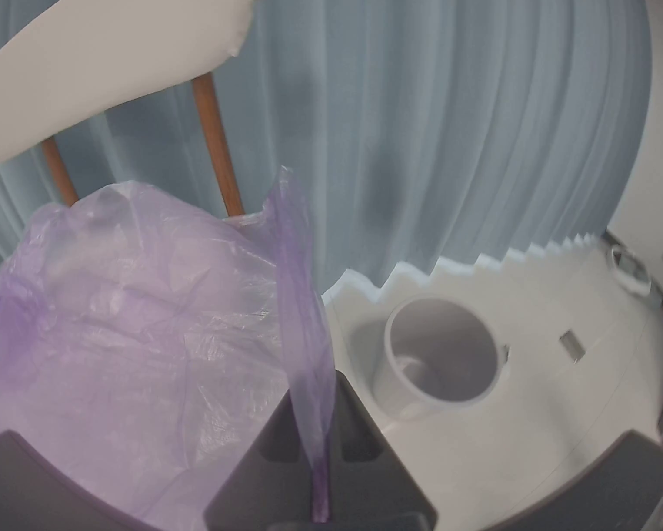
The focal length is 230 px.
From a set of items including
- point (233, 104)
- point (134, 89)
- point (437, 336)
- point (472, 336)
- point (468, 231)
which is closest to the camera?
point (134, 89)

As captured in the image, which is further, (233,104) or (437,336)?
(437,336)

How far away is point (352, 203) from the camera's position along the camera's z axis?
601mm

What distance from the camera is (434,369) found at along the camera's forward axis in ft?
1.804

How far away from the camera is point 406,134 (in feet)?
1.397

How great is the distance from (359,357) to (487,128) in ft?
2.225

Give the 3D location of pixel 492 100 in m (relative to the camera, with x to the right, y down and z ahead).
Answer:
(0.390, -0.382, 0.391)

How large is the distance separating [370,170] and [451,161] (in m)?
0.233

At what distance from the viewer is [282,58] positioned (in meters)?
0.302

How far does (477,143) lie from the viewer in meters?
0.470

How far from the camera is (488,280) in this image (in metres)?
0.824

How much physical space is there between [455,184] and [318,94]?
446mm

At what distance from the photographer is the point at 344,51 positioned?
0.309 meters

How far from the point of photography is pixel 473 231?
0.740 metres

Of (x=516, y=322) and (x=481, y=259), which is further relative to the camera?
(x=481, y=259)

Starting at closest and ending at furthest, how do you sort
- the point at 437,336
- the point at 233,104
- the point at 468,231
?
the point at 233,104 < the point at 437,336 < the point at 468,231

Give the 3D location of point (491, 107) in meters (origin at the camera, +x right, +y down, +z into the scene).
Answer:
(0.390, -0.370, 0.401)

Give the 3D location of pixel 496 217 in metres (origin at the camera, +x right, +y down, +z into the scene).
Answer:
(0.572, -0.159, 0.672)

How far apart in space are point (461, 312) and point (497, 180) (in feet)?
1.548

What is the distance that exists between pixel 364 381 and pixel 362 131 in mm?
617

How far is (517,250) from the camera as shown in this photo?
0.913m

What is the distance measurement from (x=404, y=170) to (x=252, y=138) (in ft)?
1.088

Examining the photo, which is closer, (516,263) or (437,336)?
(437,336)
